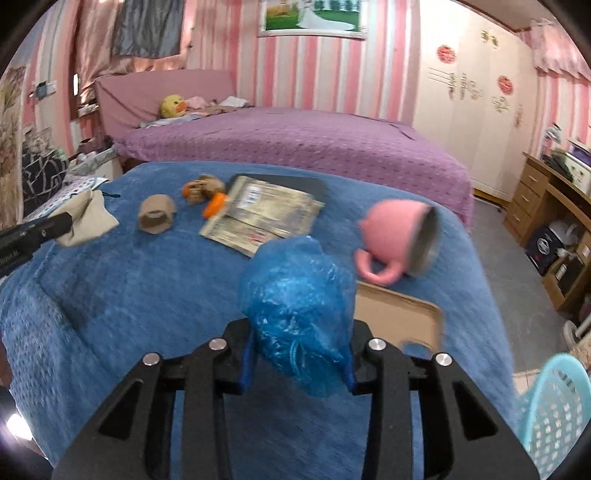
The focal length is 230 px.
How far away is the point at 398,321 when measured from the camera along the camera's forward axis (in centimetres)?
17.5

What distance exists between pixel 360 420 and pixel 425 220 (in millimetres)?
199

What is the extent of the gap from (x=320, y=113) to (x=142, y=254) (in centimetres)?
211.2

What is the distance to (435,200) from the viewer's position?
82.9cm

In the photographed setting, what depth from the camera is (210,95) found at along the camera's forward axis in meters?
2.077

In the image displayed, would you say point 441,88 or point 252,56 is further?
point 252,56

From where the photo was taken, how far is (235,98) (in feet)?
7.842

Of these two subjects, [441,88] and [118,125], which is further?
[441,88]

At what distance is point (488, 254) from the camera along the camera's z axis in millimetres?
1097

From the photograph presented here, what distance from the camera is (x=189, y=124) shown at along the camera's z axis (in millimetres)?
1241

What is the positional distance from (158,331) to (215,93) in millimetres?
2839

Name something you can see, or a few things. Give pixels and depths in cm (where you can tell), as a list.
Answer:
- flat wrapper [259,218]: 25.9 cm
- cardboard roll [156,214]: 26.0 cm
- blue plastic bag [299,314]: 7.8 cm
- brown tray [399,318]: 17.7 cm
- light blue basket [554,414]

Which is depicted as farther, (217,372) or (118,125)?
(118,125)

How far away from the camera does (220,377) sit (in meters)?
0.062

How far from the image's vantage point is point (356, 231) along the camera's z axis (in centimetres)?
28.5

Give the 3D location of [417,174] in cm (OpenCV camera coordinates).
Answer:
(49.5, -27.4, 80.3)

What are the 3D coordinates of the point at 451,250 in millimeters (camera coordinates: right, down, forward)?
(205, 11, 250)

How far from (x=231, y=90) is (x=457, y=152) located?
281.2cm
